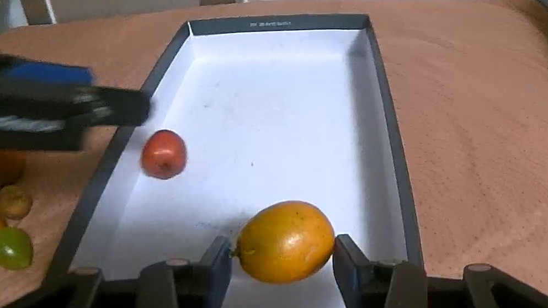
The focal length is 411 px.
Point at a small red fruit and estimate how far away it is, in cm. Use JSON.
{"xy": [164, 153], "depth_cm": 25.9}
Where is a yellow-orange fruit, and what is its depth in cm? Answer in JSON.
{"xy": [285, 241], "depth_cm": 13.6}
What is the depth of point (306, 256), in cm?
13.6
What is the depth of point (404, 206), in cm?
20.3
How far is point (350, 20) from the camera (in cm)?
36.0
